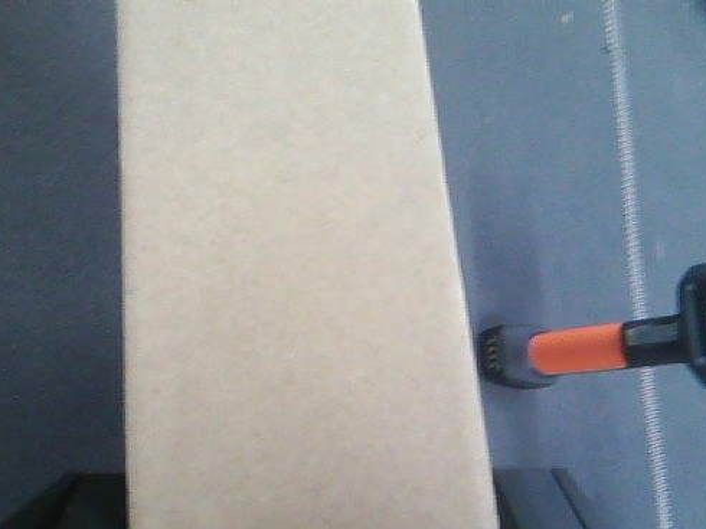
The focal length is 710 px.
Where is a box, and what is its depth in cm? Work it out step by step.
Pixel: (294, 362)
Opposite edges: (126, 353), (470, 338)
Apparent span = √((470 − 126)² + (353 − 338)²) = 344 px
True span ≈ 4.3 cm
Distance = focal length × true span / apparent span = 710 × 4.3 / 344 = 8.9 cm
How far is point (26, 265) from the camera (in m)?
0.255
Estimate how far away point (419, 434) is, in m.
0.085
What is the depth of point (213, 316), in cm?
8.9
